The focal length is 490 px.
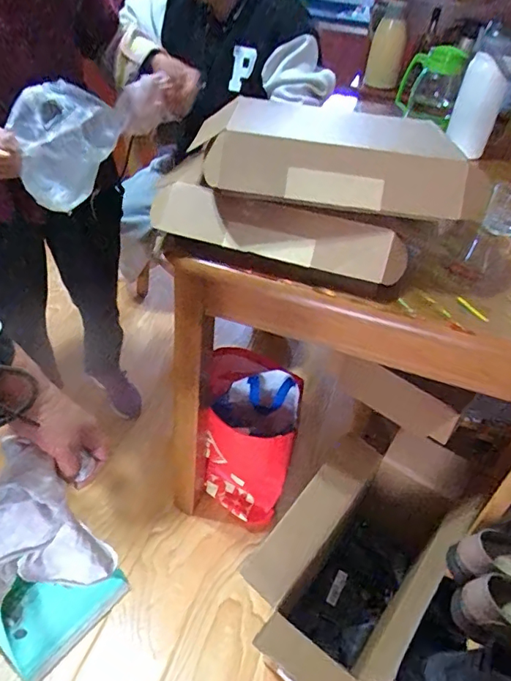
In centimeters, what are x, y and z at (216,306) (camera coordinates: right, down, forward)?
(-6.5, -5.7, 82.0)

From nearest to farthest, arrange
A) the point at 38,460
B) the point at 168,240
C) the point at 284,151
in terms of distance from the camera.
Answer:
the point at 38,460, the point at 284,151, the point at 168,240

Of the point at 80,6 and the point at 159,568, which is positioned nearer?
the point at 80,6

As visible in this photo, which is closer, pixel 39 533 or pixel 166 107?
pixel 39 533

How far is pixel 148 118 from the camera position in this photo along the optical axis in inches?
36.52

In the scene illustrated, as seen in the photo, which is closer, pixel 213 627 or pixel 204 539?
pixel 213 627

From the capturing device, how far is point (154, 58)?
850mm

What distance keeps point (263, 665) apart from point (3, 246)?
3.259ft

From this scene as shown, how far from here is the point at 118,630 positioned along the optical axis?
1.009 m

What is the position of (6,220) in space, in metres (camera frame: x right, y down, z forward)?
(-0.501, -0.242, 0.990)

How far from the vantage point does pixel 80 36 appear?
0.914 m

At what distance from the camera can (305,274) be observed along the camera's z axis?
0.720 meters

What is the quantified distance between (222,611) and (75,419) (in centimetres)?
76.8

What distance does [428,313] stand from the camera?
71.3cm

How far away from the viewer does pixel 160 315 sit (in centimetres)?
170.0

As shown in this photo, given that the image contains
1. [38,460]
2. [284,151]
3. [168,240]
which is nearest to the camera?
[38,460]

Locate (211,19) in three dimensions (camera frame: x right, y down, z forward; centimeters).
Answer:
(-9.9, -73.2, 112.3)

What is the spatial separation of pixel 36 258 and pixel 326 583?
36.16 inches

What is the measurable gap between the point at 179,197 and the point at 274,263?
0.178m

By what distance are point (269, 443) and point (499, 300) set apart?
0.537 meters

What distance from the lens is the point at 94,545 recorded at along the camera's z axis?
61.2 centimetres

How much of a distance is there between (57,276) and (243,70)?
0.624 m

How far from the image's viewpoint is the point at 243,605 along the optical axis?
107.3 centimetres
